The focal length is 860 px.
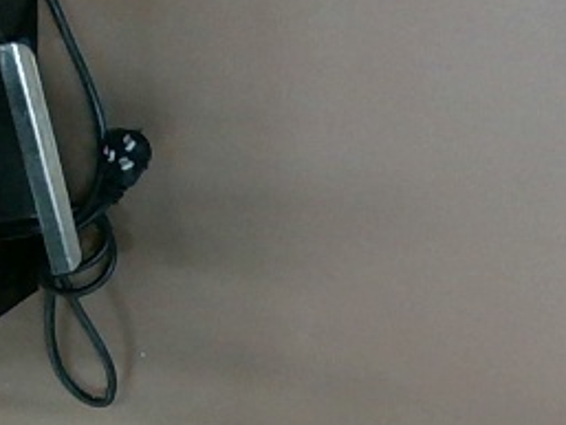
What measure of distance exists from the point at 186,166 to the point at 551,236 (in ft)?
0.889

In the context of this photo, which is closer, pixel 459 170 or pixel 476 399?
pixel 459 170

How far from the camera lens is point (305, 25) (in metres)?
0.596

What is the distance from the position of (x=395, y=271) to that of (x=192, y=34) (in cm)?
22.3

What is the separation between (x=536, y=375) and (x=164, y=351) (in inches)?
11.29

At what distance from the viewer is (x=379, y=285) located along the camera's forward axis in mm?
633

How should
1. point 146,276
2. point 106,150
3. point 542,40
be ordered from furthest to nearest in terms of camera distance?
point 146,276
point 106,150
point 542,40

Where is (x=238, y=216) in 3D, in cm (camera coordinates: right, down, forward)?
(-3.0, 0.3, 64.7)

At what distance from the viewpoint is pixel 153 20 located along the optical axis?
621mm

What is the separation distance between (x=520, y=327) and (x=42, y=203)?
0.338 meters

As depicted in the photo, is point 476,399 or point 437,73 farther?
point 476,399

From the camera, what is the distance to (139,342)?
2.285 feet

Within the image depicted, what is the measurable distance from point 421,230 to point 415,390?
0.417ft

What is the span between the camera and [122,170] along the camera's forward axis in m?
0.613

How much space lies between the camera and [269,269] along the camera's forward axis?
65.1cm

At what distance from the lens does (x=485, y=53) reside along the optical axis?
1.874 ft

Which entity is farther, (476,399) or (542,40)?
(476,399)

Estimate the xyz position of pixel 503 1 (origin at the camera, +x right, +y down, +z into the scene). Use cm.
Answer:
(14.9, -14.4, 55.9)

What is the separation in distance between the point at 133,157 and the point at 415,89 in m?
0.199

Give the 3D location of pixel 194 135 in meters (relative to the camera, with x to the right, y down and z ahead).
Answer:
(-0.061, -0.056, 0.638)

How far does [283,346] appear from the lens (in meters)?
0.666

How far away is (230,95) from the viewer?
2.044 ft

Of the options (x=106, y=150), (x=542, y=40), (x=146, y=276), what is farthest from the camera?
(x=146, y=276)
